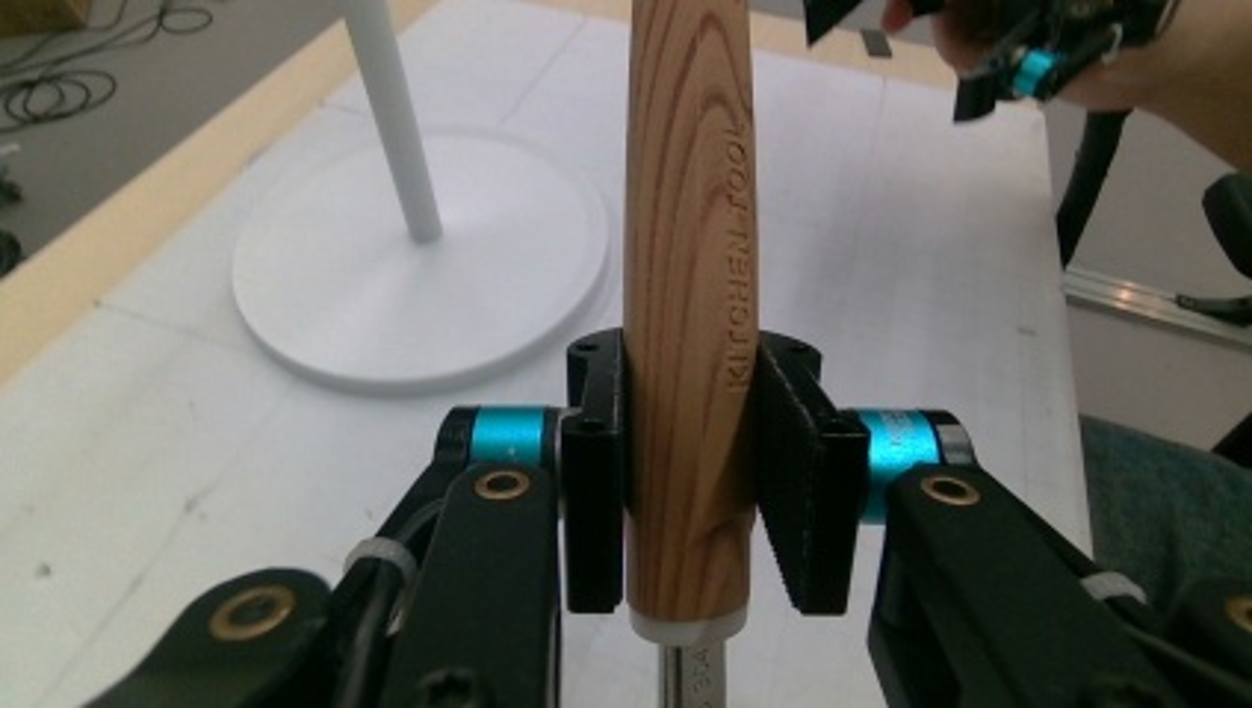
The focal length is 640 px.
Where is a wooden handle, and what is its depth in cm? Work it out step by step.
Pixel: (689, 140)
Edge pixels: (627, 311), (754, 311)
Size in pixels = 754 - 627 = 127 px
Real size ~ 1.7 cm
Depth = focal length * real size / size in pixels = 640 * 1.7 / 127 = 8.6 cm
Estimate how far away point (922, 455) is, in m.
0.074
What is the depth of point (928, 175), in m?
0.436
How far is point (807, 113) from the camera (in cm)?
47.3
